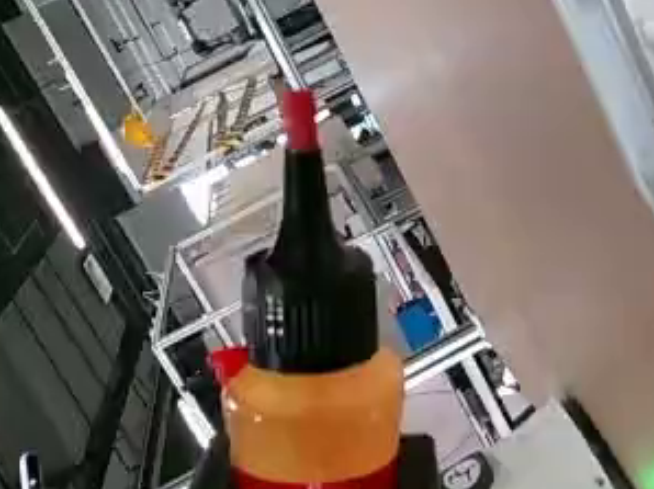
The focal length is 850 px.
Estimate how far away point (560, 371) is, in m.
0.77
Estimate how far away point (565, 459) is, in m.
0.73
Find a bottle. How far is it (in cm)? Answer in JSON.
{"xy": [314, 391], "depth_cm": 12.5}
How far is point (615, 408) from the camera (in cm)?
60.3
